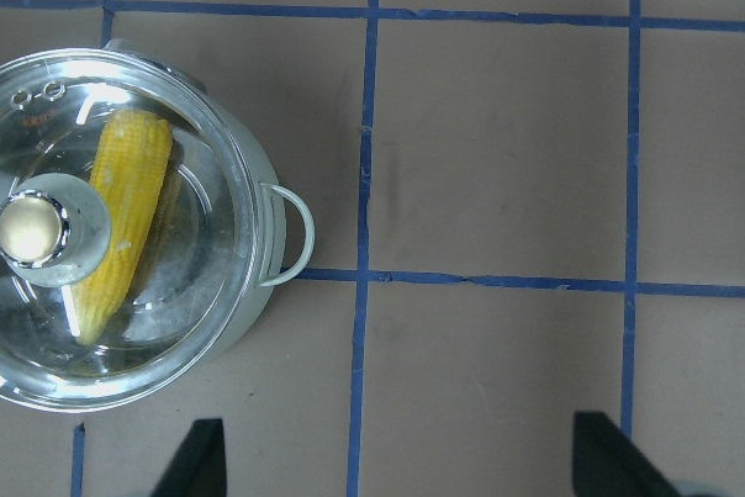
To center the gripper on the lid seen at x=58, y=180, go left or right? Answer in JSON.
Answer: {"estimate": "left"}
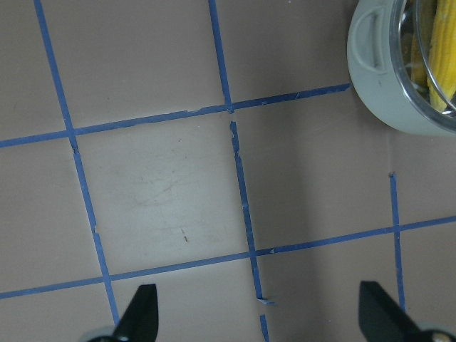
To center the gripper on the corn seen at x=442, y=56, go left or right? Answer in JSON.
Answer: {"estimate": "right"}
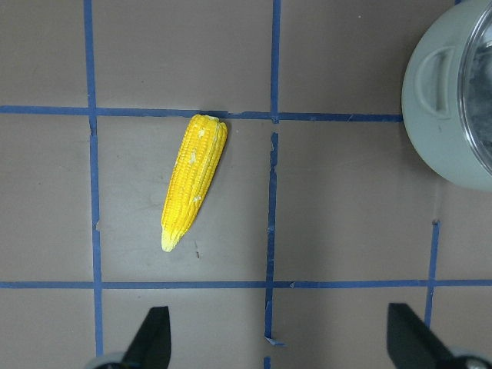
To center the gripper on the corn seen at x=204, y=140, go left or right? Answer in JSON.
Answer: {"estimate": "left"}
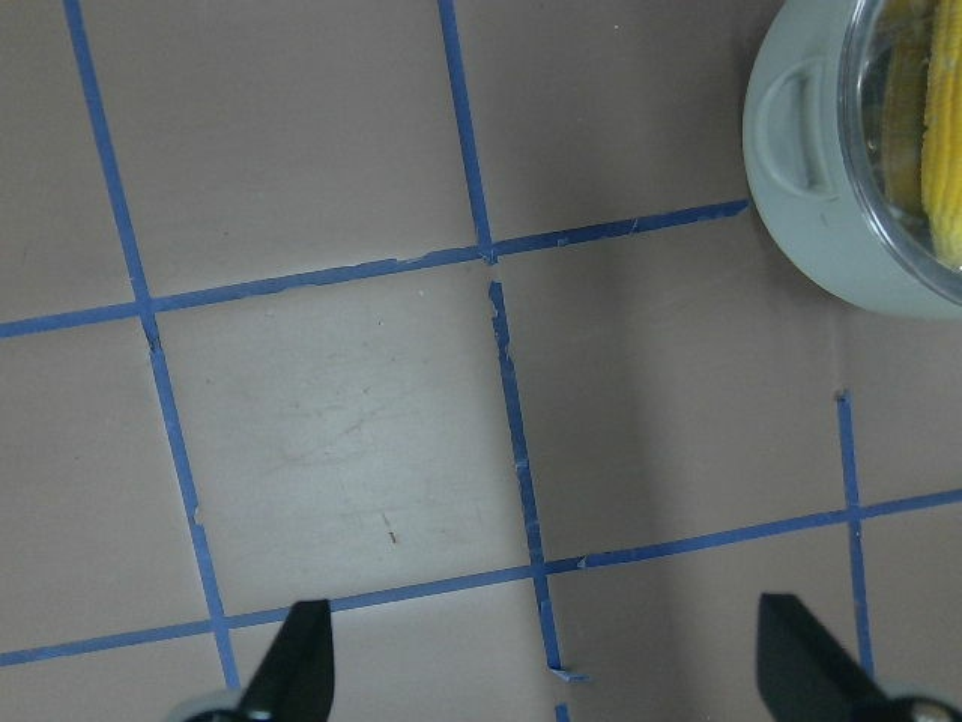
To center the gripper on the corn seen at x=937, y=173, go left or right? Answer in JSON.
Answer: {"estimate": "right"}
